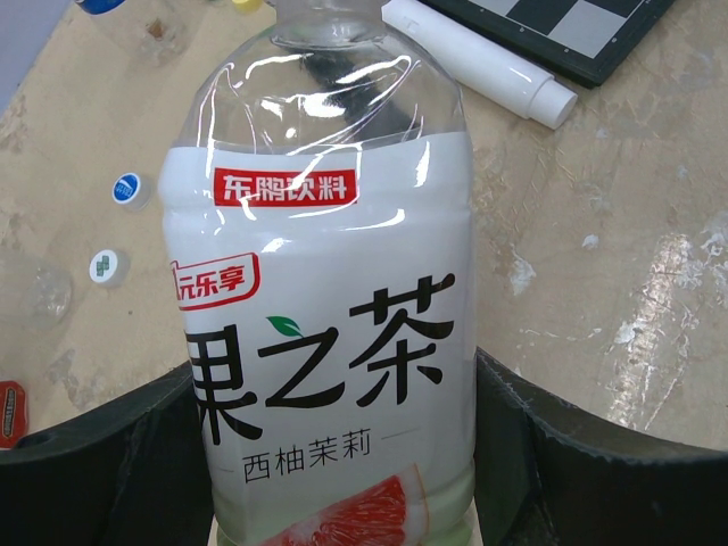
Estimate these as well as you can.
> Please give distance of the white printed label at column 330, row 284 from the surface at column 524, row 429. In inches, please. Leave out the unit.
1.8
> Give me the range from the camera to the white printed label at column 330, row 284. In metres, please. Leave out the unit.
0.086
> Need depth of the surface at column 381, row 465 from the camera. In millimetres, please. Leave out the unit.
97
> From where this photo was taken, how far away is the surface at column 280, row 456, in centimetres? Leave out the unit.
9.4
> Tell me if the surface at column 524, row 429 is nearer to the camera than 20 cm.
Yes.
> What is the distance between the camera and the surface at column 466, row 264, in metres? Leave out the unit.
0.091
